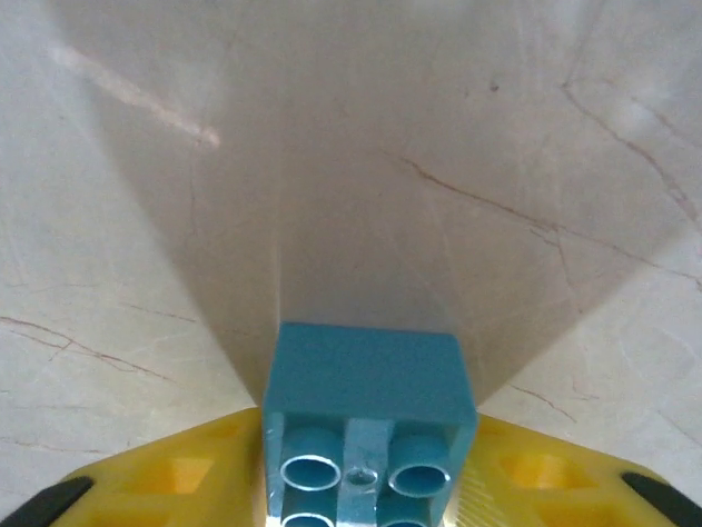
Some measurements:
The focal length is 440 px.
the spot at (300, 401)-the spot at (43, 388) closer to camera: the spot at (300, 401)
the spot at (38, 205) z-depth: 6.5 centimetres
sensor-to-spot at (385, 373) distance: 7.0 centimetres
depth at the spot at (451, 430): 6.5 centimetres
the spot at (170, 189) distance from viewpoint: 6.3 centimetres
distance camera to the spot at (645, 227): 6.5 centimetres
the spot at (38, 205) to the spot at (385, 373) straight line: 5.9 centimetres
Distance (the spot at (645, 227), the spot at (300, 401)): 5.8 centimetres
